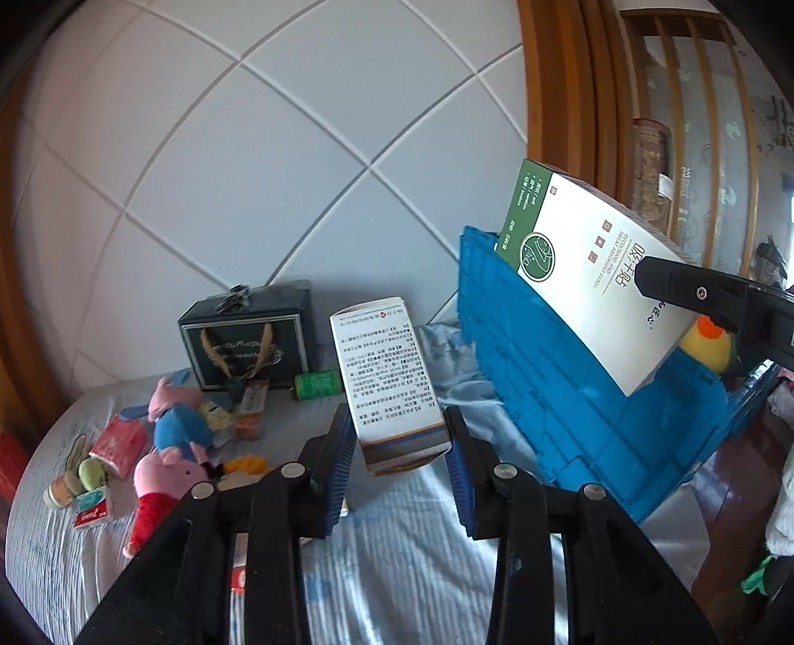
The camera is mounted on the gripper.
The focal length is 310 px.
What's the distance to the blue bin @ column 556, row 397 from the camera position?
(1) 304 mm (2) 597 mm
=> 1
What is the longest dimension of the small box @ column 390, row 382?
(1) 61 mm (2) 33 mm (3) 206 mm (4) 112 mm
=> 1
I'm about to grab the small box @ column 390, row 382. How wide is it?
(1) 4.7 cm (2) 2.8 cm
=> 2
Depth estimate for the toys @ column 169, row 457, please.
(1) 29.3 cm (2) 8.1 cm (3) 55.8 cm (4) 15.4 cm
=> 1
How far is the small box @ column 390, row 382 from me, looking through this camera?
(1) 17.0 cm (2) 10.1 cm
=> 2
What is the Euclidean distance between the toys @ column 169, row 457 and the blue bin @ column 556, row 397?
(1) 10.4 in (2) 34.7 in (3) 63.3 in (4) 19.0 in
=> 4
